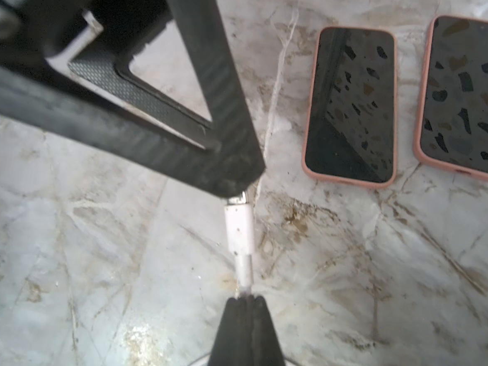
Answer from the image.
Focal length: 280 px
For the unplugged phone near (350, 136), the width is 2.9 inches.
